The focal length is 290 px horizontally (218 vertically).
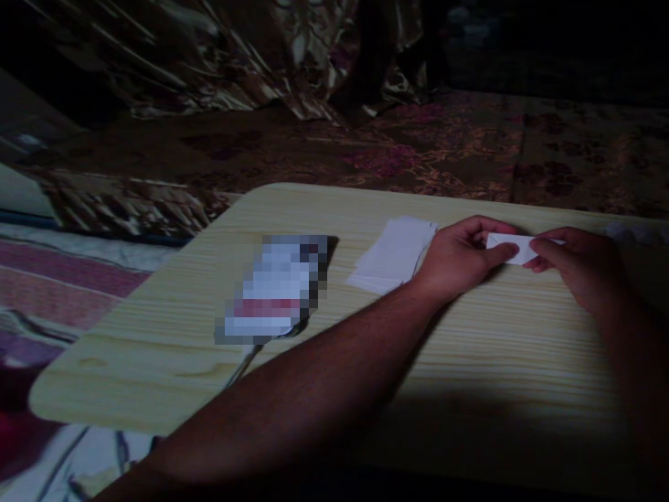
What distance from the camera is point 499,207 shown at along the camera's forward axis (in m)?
0.387

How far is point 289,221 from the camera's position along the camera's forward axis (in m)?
0.464

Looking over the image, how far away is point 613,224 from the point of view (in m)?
0.293

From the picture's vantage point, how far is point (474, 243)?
0.292 m

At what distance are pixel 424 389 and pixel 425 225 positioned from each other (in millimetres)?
253

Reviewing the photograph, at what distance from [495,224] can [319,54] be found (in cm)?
101.6

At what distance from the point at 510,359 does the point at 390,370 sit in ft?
0.365

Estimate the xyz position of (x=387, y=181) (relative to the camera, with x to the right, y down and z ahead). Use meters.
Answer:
(0.127, -0.239, 0.763)

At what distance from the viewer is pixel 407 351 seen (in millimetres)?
267

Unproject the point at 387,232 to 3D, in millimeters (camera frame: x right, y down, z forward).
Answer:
(67, -33, 404)

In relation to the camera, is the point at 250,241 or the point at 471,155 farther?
the point at 471,155

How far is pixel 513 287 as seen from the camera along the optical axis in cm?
28.8

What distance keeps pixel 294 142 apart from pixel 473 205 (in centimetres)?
75.4

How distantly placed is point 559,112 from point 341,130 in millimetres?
814

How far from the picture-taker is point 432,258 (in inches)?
10.90

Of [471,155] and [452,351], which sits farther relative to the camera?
[471,155]

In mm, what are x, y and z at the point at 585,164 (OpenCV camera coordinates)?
(688, -336, 628)

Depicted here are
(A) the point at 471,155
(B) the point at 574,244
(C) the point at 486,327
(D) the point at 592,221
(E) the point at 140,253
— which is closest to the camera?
(B) the point at 574,244

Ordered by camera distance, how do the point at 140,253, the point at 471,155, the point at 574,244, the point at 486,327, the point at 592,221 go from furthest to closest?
the point at 140,253
the point at 471,155
the point at 592,221
the point at 486,327
the point at 574,244

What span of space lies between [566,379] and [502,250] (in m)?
0.168

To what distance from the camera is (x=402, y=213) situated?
422 mm

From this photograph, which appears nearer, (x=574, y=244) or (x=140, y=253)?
(x=574, y=244)

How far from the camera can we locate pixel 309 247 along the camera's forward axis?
39.3 cm
